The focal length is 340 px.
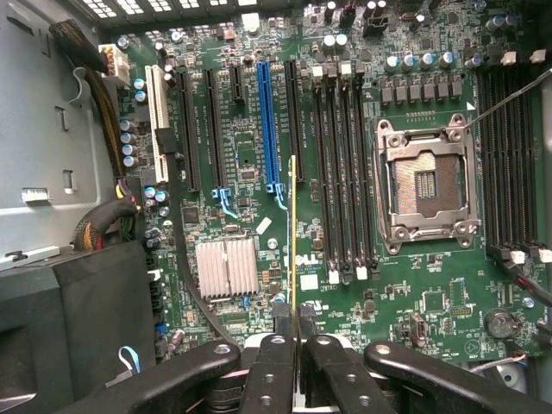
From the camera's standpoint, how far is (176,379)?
0.085m

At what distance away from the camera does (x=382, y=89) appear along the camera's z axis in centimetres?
25.3

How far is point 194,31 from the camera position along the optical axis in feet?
0.845

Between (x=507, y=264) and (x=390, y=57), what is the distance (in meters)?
0.174

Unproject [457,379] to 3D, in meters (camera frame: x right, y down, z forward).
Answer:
(0.047, 0.043, 0.086)

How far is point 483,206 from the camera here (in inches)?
10.20

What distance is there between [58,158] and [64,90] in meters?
0.045

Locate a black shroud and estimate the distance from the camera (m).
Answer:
(77, 318), 0.161 m

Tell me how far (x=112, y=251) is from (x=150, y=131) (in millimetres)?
104

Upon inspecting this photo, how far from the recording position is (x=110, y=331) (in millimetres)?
188

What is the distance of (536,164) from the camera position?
0.844 feet

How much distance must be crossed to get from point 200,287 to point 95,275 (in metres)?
0.093

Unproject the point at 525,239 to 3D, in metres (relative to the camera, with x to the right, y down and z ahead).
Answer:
(0.192, 0.021, 0.257)

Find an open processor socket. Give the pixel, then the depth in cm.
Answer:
(424, 185), 25.7 cm

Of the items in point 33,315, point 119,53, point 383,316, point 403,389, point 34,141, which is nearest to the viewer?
point 403,389

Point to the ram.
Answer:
(293,242)

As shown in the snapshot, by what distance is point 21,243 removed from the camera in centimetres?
16.5

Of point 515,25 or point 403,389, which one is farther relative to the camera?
point 515,25

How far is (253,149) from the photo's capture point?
26.2cm

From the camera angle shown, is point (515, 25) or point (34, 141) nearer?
point (34, 141)
